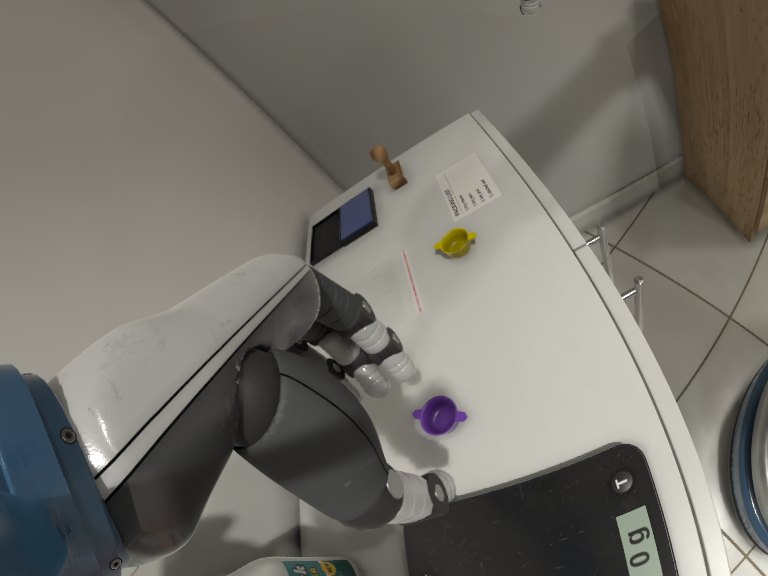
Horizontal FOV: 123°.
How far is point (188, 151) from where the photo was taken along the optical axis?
0.506m

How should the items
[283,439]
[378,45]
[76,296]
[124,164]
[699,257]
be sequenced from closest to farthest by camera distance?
[283,439] → [76,296] → [124,164] → [378,45] → [699,257]

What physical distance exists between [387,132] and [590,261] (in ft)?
2.378

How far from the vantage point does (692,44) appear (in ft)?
1.855

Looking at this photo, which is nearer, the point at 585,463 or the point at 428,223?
the point at 585,463

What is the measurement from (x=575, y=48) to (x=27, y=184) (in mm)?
1163

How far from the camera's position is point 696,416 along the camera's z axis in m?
0.684

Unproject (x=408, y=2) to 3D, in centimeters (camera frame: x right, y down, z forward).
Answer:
(5.7, -66.2, 64.5)

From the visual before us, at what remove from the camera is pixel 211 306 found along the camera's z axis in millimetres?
99

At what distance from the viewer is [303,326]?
148 millimetres

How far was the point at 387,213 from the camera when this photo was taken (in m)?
0.590

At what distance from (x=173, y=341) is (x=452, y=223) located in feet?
1.450

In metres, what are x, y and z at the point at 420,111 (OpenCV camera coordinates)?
(0.097, -0.467, 0.866)

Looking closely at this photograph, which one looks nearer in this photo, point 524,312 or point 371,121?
point 524,312

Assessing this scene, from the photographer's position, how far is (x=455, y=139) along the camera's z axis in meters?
0.592

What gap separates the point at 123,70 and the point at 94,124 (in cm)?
17.1

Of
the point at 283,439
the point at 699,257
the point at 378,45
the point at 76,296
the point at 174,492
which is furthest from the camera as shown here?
the point at 699,257

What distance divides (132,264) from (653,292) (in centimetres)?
131.8

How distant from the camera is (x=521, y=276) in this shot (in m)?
0.374

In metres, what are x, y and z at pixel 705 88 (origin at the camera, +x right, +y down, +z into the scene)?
(0.947, -0.588, 0.631)

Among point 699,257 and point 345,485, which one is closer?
point 345,485

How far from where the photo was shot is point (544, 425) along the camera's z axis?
0.278m

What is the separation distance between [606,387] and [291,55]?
891 mm
